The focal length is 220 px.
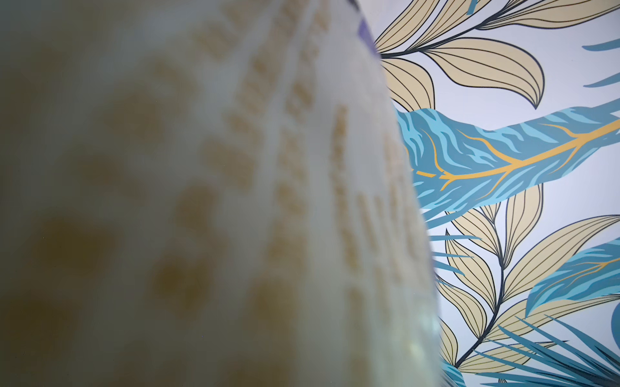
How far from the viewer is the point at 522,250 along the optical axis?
48.6cm

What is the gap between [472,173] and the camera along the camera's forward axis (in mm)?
484

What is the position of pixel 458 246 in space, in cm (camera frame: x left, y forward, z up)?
(-38.8, 55.0, -13.4)

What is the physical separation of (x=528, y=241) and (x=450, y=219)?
14.8cm

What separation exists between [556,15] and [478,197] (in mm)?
314

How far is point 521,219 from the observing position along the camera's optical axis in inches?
18.46

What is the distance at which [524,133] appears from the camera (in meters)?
0.42

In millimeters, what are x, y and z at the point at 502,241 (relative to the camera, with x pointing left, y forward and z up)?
(-455, 498, -109)

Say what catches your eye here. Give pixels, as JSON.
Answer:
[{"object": "bag", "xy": [201, 201]}]

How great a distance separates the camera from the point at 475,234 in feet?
1.71

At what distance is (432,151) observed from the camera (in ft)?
1.67

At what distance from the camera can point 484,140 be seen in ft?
1.49

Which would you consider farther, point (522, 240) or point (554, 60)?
point (522, 240)

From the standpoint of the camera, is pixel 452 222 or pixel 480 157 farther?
pixel 452 222

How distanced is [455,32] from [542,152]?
273 mm

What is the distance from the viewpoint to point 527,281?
1.643ft

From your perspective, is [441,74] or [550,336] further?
[550,336]

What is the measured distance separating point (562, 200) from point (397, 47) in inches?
17.21
